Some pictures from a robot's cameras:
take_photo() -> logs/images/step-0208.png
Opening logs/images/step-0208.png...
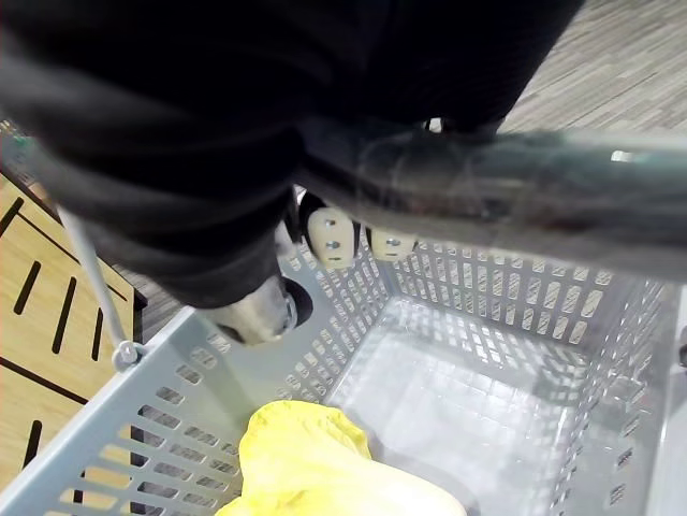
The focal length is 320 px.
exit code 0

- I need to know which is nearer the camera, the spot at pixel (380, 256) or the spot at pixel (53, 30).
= spot at pixel (53, 30)
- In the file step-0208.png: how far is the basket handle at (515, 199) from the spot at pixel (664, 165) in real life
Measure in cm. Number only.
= 1.9
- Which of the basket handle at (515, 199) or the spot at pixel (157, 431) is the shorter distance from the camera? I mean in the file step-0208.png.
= basket handle at (515, 199)
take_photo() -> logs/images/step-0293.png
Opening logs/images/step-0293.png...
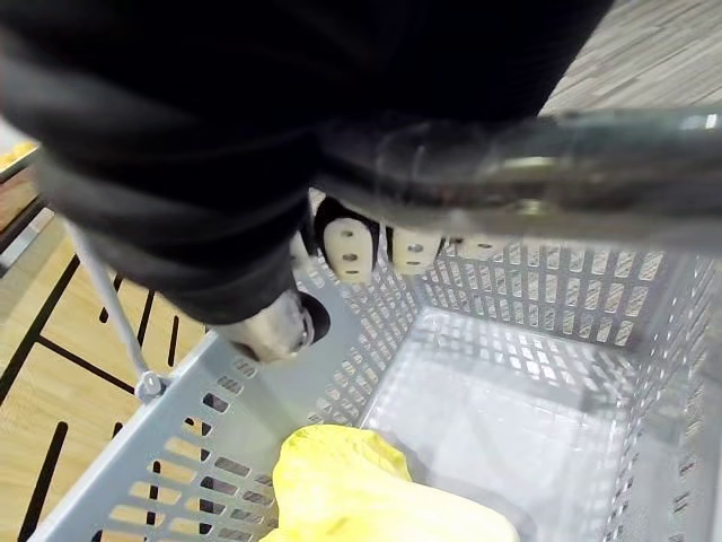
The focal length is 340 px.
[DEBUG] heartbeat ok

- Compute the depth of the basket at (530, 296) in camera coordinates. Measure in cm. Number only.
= 31.0
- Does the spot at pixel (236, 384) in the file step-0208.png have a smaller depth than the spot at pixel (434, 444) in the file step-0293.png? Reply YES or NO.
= YES
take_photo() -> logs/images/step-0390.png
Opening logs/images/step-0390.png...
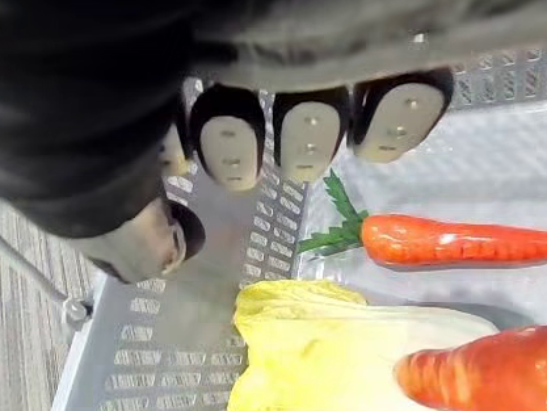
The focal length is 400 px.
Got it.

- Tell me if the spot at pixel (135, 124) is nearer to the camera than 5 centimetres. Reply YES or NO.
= NO
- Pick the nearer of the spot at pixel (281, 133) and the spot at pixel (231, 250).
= spot at pixel (281, 133)
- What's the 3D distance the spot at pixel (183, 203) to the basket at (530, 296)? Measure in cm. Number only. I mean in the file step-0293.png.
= 31.8
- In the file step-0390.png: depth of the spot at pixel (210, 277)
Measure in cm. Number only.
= 26.4
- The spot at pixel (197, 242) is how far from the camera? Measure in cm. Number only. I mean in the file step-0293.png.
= 6.3
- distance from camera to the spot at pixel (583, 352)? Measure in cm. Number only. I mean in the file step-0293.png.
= 31.0
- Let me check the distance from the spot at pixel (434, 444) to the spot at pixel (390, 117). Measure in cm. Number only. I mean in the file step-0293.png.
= 31.3
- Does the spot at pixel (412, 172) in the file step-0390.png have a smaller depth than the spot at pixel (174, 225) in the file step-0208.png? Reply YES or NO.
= NO
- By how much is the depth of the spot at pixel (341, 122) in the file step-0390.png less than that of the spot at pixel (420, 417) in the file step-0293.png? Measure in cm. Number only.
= 23.3
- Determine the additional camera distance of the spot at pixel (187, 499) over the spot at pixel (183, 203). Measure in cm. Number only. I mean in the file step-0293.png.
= 14.1
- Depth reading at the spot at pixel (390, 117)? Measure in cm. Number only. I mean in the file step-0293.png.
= 6.2
